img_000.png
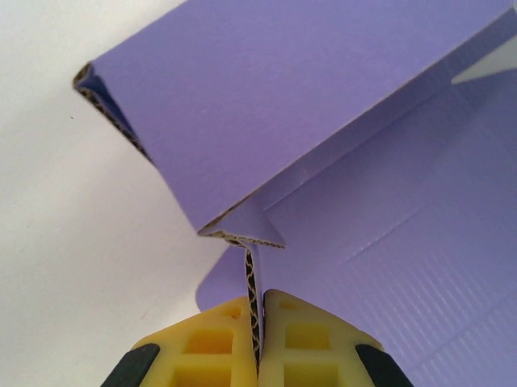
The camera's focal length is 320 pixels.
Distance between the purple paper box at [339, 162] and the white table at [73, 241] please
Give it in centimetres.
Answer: 13.9
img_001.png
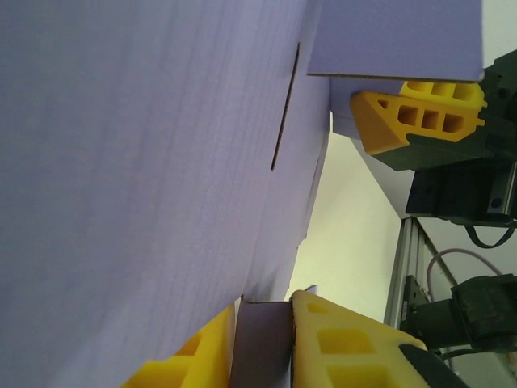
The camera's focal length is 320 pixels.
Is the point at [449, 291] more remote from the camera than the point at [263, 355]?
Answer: Yes.
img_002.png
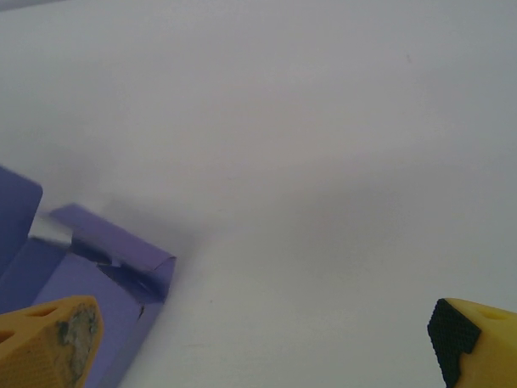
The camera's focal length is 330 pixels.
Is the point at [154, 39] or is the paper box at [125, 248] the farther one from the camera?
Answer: point at [154, 39]
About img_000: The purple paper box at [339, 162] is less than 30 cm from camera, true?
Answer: Yes.
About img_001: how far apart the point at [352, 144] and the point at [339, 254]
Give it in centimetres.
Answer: 33.2
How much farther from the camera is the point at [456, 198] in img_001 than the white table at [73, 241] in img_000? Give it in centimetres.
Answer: 5.4
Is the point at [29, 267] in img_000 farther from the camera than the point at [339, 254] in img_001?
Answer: No.
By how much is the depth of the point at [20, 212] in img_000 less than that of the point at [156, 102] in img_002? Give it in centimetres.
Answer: 22.7
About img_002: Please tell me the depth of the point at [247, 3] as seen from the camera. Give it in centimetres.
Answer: 43.8
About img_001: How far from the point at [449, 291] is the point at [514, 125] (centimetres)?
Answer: 67.2
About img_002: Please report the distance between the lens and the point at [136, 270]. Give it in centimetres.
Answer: 26.2
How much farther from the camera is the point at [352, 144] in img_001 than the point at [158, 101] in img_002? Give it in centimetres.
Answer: 30.3
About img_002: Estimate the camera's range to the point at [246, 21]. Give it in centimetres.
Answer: 42.1
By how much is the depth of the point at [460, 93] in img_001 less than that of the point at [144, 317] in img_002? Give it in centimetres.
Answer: 7.8
